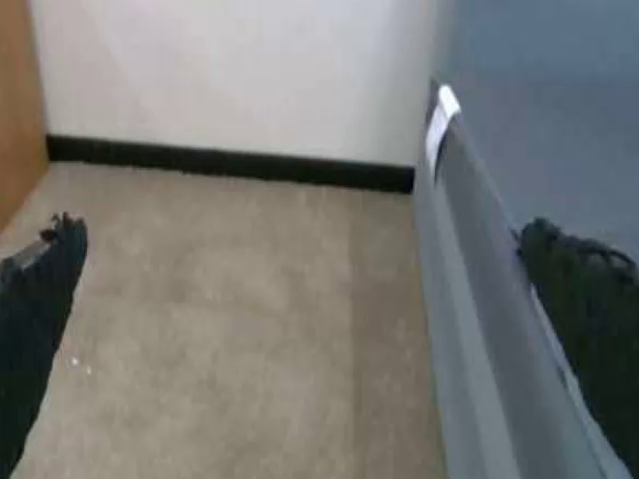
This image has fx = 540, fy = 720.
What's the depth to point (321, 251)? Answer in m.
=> 1.049 m
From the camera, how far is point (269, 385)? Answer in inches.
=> 31.6 in
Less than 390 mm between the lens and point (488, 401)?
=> no
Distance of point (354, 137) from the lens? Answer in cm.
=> 116.8 cm
